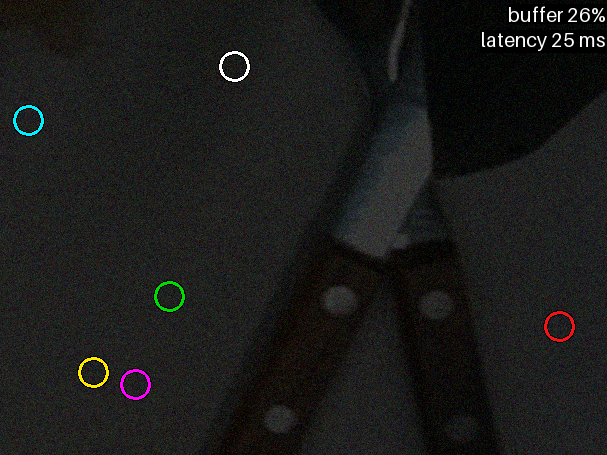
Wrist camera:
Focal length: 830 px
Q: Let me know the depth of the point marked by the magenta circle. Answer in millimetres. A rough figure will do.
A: 175 millimeters
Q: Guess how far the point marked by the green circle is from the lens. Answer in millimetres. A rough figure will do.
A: 170 millimeters
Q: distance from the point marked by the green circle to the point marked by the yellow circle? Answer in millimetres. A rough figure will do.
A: 24 millimeters
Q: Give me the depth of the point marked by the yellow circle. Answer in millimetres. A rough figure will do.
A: 174 millimeters
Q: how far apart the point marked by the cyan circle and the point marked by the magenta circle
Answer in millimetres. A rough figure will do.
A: 60 millimeters
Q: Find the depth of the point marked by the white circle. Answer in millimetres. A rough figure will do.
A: 158 millimeters
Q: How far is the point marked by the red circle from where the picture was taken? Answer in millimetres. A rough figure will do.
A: 179 millimeters
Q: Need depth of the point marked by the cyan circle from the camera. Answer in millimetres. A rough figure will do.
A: 158 millimeters
